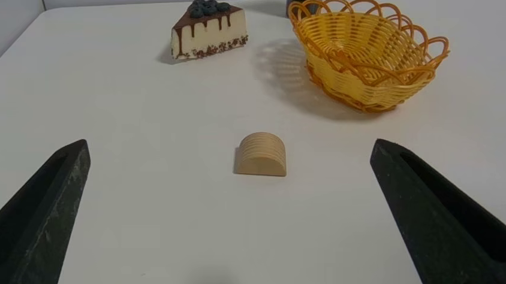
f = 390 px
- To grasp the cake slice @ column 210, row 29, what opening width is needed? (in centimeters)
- 6.1 cm.
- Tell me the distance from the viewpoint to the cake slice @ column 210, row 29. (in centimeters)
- 42.6 cm.
